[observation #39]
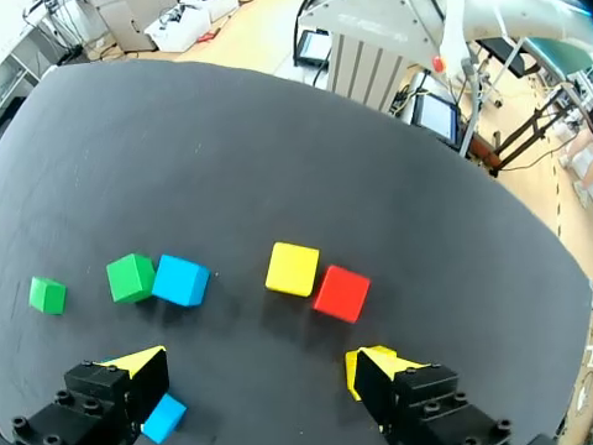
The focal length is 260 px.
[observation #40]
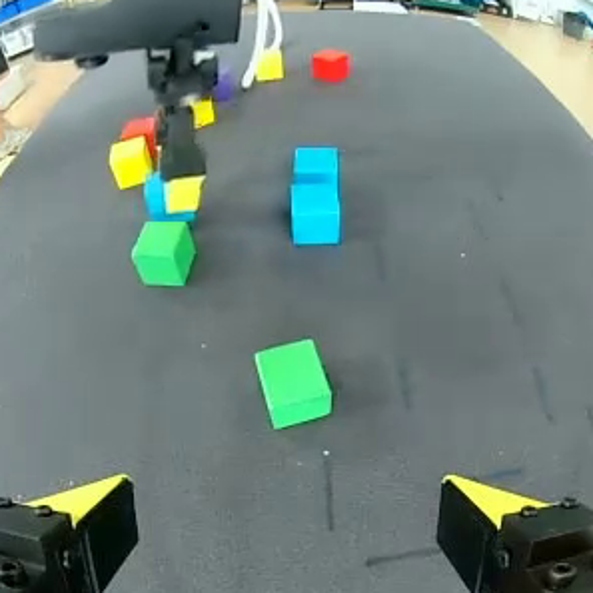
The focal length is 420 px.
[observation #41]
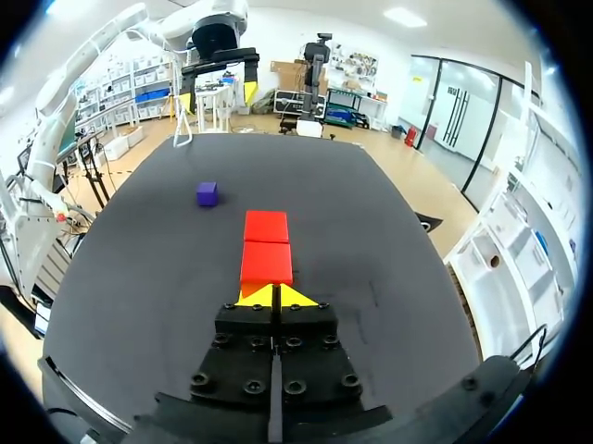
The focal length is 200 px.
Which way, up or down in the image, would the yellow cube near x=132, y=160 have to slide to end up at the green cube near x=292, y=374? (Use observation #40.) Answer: down
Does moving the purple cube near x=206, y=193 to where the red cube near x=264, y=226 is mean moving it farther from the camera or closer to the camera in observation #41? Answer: closer
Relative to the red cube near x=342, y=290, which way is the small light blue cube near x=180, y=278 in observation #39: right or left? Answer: left
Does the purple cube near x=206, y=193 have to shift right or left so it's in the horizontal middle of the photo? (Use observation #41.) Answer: right
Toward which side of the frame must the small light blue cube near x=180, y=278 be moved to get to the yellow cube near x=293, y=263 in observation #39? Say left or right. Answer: right
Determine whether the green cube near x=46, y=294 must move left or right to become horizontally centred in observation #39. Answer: right
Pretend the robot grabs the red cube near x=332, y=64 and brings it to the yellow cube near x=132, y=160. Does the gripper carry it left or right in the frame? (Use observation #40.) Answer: left
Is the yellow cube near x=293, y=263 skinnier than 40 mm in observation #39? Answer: yep
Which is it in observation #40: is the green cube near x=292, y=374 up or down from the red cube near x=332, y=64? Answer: down
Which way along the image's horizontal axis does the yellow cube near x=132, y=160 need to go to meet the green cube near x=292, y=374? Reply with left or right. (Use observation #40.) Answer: right
